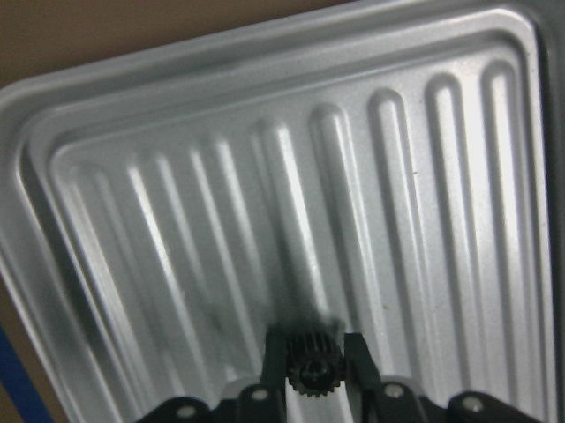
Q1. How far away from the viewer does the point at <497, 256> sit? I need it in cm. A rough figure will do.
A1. 16 centimeters.

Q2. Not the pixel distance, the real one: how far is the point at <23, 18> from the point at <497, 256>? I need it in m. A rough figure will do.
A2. It comes to 0.18 meters.

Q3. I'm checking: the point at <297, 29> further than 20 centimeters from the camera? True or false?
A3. false

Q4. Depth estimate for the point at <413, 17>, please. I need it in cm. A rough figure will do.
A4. It's about 13 centimeters away.

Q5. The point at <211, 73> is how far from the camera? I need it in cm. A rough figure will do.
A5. 13 centimeters or so.

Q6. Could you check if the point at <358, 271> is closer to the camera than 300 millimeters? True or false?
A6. true

